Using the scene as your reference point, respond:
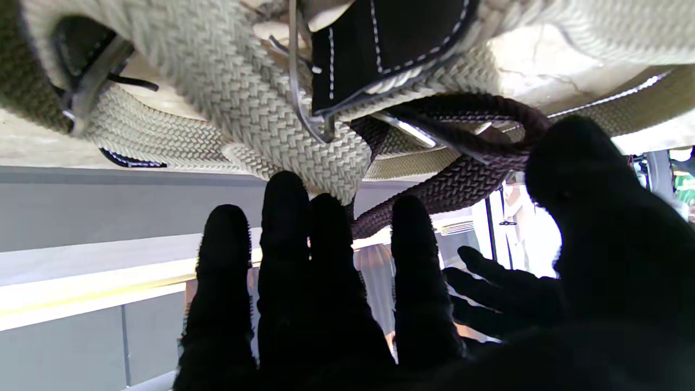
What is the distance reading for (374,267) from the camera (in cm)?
65.0

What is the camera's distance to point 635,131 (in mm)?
213

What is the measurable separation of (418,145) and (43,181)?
376 mm

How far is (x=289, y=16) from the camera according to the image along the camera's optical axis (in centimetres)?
10.3

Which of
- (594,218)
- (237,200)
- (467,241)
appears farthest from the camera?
(467,241)

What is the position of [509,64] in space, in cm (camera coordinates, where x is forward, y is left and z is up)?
(16.4, -9.0, 7.3)

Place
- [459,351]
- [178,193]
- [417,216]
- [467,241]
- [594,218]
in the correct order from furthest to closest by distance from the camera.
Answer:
[467,241], [178,193], [417,216], [459,351], [594,218]

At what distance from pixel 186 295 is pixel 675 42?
0.447 metres

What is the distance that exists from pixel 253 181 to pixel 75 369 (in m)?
0.300

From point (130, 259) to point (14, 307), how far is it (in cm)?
9.6

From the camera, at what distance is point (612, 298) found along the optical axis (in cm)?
5.2

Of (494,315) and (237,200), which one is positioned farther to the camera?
(237,200)

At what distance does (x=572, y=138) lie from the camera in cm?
7.6

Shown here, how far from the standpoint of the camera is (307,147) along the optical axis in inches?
5.09

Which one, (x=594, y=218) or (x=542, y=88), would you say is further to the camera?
(x=542, y=88)

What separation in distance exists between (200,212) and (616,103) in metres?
0.458

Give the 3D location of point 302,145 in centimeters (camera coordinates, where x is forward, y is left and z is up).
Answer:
(12.9, 1.9, 2.2)

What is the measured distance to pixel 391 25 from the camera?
0.088 m

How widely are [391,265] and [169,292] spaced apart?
467mm

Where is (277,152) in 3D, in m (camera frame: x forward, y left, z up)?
(0.129, 0.030, 0.019)

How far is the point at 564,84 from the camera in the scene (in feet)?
0.658

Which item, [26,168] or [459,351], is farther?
[26,168]

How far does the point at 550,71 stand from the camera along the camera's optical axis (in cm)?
17.8
